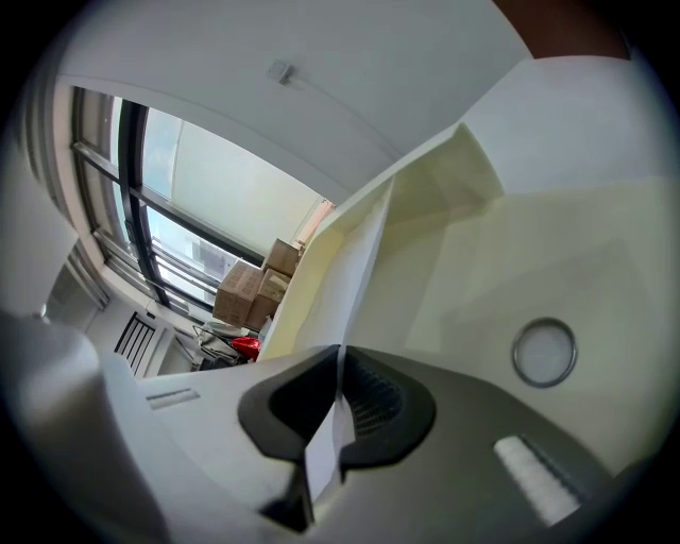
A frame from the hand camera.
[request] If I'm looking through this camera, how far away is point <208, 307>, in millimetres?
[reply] roughly 2102 mm
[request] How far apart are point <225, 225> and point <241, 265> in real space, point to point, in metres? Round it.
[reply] roughly 0.71 m
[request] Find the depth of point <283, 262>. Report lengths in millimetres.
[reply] roughly 938 mm
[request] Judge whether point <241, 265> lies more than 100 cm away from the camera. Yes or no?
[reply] no
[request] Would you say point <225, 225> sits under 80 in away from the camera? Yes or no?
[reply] yes
